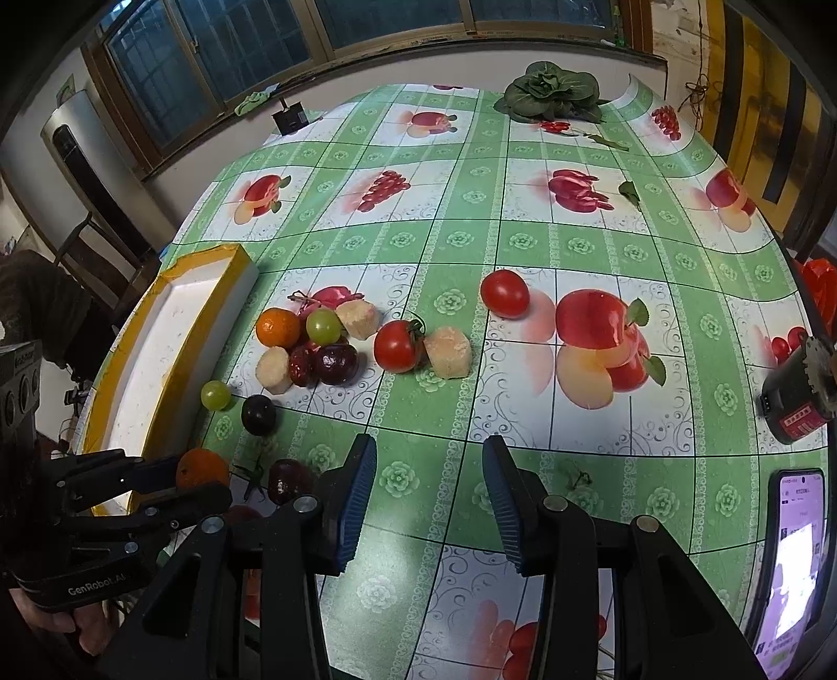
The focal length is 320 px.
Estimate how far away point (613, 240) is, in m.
0.226
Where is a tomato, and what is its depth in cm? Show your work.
Location: (504, 291)
Edges: (487, 276), (525, 313)
Apparent size = sqrt((525 - 487)^2 + (313 - 276)^2) = 53 px
Real size ≈ 3.3 cm
Distance = focal length * real size / apparent size = 320 * 3.3 / 53 = 19.9 cm
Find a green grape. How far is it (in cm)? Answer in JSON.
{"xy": [324, 327], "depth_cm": 21.4}
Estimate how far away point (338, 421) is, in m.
0.196
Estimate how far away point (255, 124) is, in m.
1.034
